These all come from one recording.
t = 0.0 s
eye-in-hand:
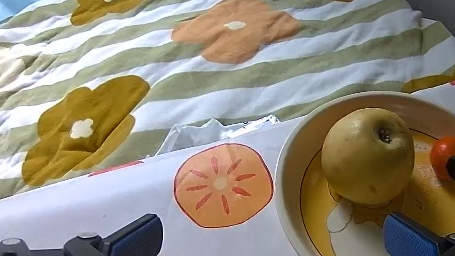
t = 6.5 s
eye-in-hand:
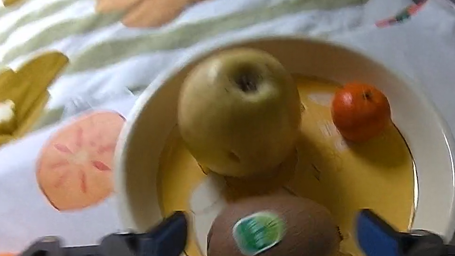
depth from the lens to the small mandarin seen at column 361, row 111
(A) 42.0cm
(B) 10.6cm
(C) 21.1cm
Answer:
C
